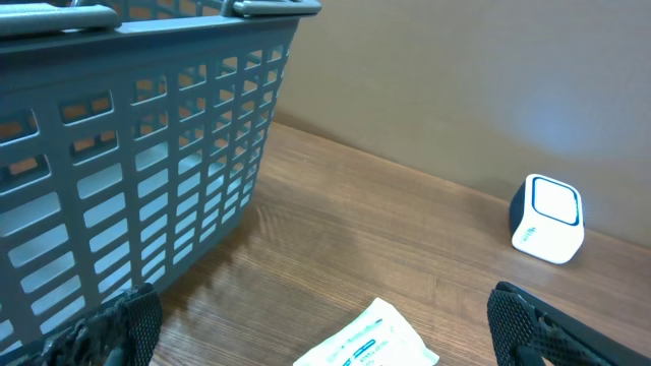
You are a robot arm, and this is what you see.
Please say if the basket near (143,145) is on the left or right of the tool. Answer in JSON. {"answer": "left"}
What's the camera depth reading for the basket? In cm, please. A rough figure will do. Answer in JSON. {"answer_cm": 20}
